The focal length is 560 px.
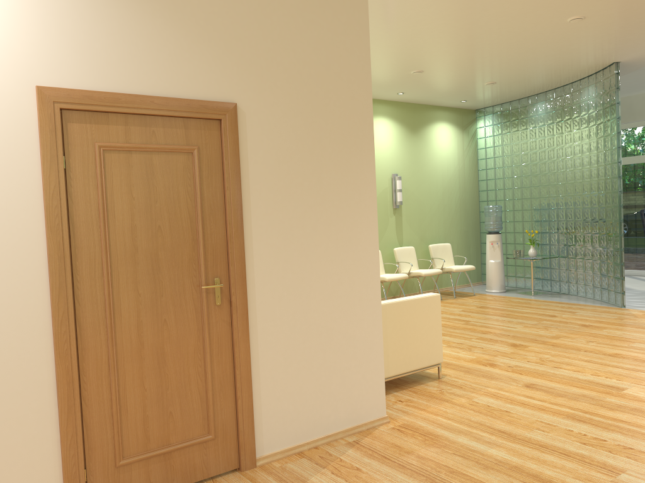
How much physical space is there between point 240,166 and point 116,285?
0.95 m

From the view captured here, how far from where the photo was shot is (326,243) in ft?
11.7

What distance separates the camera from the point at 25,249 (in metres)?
2.58

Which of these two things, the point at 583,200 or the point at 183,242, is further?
the point at 583,200

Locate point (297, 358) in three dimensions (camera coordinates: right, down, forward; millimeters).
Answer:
(-154, 722, 3453)

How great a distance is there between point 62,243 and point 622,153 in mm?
11211

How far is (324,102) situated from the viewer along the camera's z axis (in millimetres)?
3556

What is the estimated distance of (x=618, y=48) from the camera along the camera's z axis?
22.5 ft

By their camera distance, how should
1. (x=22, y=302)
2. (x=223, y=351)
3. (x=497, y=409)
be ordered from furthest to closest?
(x=497, y=409)
(x=223, y=351)
(x=22, y=302)

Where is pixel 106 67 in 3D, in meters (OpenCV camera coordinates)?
(-1.07, -0.87, 2.78)

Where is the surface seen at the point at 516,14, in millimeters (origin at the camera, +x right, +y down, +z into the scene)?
(1904, -2238, 5490)

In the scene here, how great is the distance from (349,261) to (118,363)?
1561 millimetres

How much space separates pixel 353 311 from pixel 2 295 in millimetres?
2043

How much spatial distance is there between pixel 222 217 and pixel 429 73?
543 centimetres

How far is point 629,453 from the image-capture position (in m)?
3.22

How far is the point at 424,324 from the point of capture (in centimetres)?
470

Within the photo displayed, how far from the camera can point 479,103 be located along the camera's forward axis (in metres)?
10.0

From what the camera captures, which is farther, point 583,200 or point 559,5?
point 583,200

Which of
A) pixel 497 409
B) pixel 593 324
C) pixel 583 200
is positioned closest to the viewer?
pixel 497 409

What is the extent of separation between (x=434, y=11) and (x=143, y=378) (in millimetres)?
4266

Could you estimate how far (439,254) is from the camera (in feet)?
32.0

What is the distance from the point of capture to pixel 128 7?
2.84 m

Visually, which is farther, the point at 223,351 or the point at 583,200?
the point at 583,200
